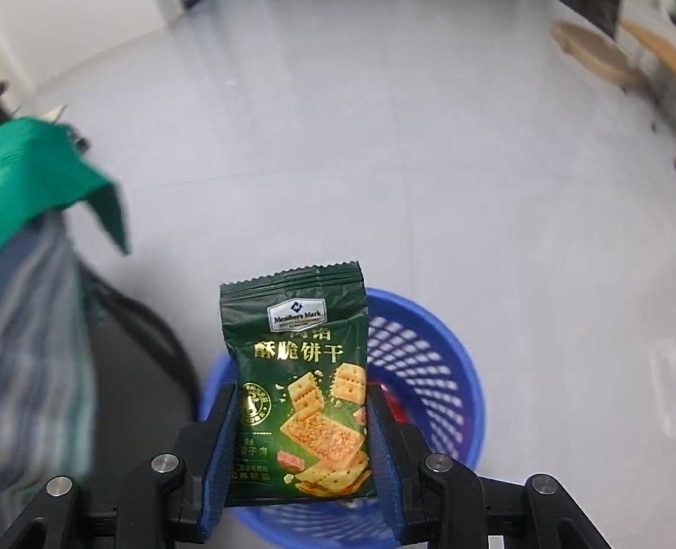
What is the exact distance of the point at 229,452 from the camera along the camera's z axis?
0.09 metres

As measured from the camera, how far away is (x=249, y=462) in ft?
0.33

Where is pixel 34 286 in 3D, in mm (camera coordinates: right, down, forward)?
(-236, 4, 212)

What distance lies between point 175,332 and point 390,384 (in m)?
0.42

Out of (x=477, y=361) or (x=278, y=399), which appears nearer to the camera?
(x=278, y=399)

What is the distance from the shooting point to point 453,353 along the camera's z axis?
31.5 centimetres

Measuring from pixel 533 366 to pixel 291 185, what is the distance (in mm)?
625

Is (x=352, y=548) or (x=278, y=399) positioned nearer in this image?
(x=278, y=399)

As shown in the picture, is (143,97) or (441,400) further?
(143,97)

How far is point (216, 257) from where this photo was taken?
727 millimetres

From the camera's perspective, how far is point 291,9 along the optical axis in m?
1.66

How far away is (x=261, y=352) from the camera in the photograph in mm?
116

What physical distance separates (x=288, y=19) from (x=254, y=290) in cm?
196.1

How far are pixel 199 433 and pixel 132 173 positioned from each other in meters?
1.10

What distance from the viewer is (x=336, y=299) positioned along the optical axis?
12.7cm

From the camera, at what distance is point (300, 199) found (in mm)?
785

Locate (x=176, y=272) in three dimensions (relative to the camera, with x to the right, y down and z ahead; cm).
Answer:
(-34.0, -0.7, 71.9)

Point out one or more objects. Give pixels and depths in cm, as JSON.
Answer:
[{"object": "blue basket", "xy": [444, 359], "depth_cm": 33.8}, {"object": "green packet", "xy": [300, 383], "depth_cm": 11.2}]
